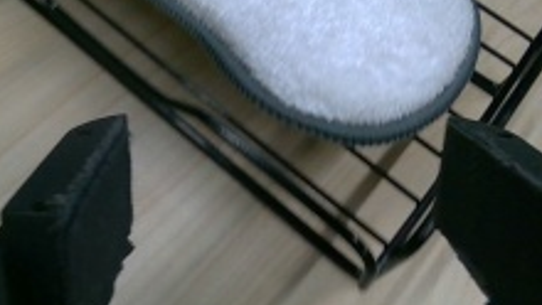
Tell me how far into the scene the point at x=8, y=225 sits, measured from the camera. About 6.8 cm from the camera.
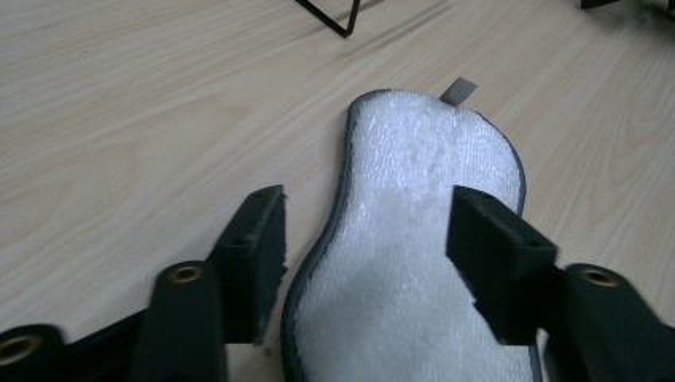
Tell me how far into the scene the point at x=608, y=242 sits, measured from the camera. About 18.3 cm from the camera.
